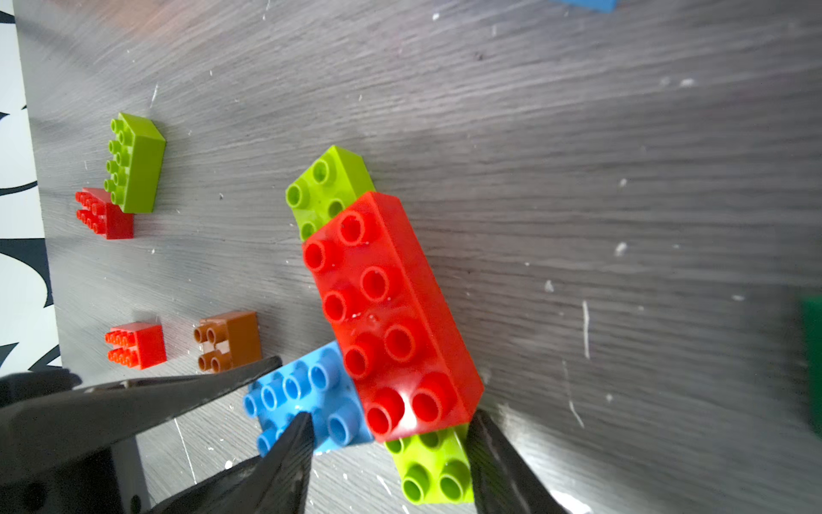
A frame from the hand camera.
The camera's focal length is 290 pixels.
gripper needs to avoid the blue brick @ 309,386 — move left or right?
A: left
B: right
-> B: right
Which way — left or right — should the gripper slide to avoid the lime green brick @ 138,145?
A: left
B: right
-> B: right
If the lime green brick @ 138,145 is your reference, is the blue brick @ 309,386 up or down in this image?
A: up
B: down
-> B: down
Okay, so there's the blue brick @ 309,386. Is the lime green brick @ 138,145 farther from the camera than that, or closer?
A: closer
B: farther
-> B: farther
